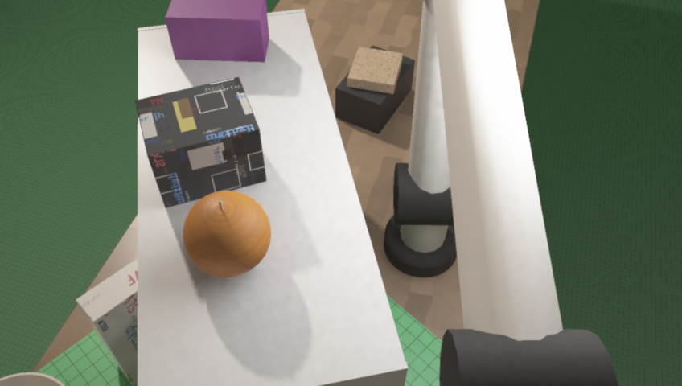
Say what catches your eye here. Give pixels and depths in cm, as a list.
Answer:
- block (218,30): 70.9 cm
- box (201,141): 55.5 cm

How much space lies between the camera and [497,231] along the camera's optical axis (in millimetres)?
434

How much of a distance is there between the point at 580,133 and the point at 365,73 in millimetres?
1525

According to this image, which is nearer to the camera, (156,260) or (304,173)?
(156,260)

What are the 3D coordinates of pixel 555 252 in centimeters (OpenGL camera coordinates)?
(68.5, -19.1, -198.6)

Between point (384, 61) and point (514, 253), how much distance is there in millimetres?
720

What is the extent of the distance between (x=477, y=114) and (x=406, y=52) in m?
0.794

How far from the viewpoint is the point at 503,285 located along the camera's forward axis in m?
0.413

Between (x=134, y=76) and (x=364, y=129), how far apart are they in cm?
170.7

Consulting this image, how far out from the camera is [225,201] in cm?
51.8

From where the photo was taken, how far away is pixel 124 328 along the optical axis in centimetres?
72.3

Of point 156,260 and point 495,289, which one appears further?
point 156,260

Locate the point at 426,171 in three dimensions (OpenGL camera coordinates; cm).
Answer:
(10.9, 2.7, -78.9)

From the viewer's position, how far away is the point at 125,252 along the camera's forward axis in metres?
0.941

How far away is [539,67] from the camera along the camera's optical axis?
2.576 metres

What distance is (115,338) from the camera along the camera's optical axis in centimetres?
72.2

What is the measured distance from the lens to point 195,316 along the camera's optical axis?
20.74 inches

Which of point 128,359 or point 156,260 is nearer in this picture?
point 156,260
